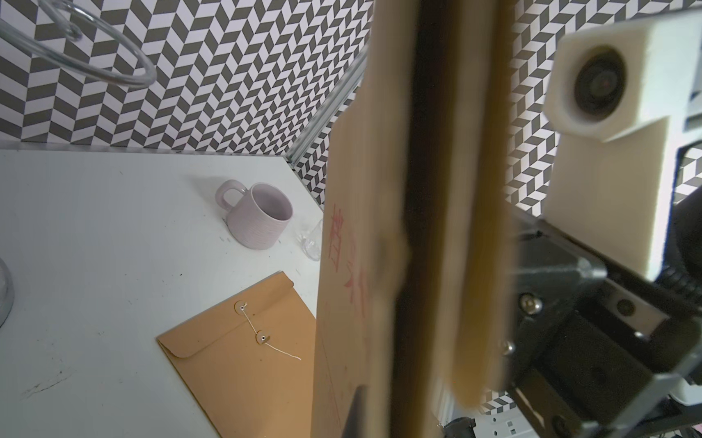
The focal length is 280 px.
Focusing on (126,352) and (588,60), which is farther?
(126,352)

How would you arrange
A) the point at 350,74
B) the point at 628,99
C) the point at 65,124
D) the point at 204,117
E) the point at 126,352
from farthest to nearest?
the point at 350,74
the point at 204,117
the point at 65,124
the point at 126,352
the point at 628,99

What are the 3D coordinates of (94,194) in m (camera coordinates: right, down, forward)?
(-0.372, -0.032, 0.413)

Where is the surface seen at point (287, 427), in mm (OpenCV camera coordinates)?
(-94, 289, 392)

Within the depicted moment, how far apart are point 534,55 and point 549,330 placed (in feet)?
2.23

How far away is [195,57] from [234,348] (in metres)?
0.44

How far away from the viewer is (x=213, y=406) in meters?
0.35

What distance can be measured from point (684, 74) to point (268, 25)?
559 mm

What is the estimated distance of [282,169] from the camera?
0.79 metres

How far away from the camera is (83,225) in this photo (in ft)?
1.26

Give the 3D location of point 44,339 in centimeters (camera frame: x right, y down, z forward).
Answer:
(-32.2, 11.9, 29.2)

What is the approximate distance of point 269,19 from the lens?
499mm

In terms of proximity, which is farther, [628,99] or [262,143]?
[262,143]

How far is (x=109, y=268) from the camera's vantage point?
371 millimetres

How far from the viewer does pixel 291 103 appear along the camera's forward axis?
27.57 inches

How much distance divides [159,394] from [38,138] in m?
0.38

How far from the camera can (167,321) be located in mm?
376

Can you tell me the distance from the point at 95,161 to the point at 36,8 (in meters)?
0.18

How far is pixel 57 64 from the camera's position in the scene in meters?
0.37

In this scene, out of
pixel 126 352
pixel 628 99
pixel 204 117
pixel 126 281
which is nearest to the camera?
pixel 628 99

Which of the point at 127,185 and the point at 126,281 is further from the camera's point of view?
the point at 127,185

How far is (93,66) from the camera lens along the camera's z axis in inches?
15.41
